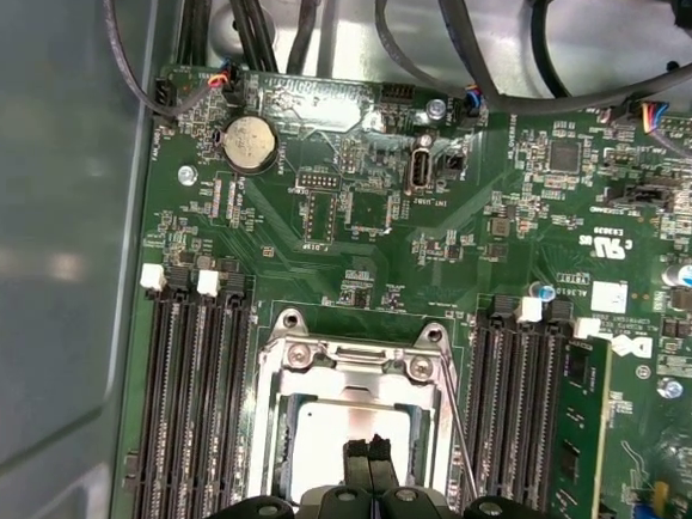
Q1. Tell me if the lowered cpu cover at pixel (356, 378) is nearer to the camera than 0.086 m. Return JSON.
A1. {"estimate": false}

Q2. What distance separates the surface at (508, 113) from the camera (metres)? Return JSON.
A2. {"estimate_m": 0.175}

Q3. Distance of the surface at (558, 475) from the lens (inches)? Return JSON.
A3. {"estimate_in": 6.8}

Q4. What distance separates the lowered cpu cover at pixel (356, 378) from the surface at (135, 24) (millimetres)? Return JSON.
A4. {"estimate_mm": 152}

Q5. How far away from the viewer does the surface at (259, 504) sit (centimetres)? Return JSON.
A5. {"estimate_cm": 9.7}

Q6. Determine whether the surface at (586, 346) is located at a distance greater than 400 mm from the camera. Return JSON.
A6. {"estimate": false}

